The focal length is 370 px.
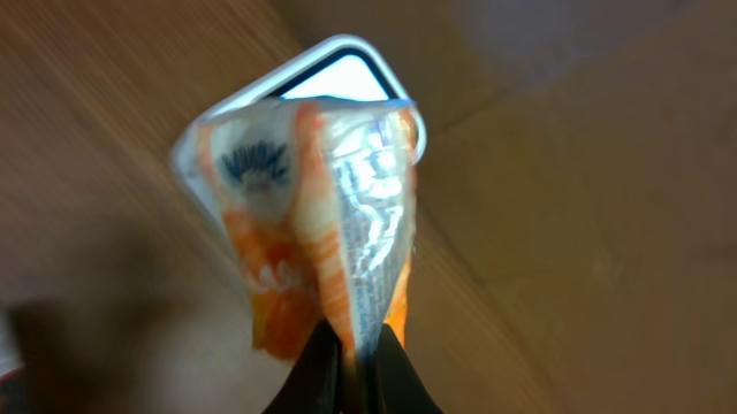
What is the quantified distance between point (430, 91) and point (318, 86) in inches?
4.03

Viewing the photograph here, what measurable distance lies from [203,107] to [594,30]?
0.23 meters

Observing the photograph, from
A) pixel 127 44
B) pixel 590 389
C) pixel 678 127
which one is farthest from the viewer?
pixel 590 389

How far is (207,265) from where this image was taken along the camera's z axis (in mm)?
216

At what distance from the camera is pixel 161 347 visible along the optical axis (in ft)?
0.63

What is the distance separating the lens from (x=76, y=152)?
0.632 feet

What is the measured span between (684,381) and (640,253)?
123 mm

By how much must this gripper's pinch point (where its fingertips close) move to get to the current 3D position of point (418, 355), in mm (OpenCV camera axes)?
(41, 81, 191)

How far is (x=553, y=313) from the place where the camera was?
316 millimetres

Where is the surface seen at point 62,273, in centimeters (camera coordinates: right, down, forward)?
(-14.5, 3.3, 17.8)

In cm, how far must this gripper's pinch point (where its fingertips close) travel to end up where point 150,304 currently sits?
15.2

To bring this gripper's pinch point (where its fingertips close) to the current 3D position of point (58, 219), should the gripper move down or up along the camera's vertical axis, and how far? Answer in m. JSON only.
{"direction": "up", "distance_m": 0.028}

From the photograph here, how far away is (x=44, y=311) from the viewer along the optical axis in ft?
0.56

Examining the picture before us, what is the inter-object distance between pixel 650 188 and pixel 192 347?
0.28 metres

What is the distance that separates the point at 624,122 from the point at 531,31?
0.07 metres

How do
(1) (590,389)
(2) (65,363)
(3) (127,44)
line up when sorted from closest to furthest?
(2) (65,363) → (3) (127,44) → (1) (590,389)

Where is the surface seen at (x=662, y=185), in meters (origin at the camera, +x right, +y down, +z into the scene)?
(0.171, -0.011, 0.213)

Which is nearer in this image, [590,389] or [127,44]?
[127,44]

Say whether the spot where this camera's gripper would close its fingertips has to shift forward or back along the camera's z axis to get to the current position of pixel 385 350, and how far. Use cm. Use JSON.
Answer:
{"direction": "back", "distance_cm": 1.9}

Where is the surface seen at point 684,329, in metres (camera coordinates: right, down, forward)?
(0.220, 0.086, 0.255)

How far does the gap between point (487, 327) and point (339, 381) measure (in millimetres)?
294

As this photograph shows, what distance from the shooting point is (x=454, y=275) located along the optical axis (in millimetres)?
329

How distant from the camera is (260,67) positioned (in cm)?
26.9

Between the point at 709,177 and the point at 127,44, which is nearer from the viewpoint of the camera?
the point at 709,177

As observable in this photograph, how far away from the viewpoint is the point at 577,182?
0.791ft

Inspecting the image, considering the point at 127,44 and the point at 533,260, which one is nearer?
the point at 127,44

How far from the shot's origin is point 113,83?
211 mm
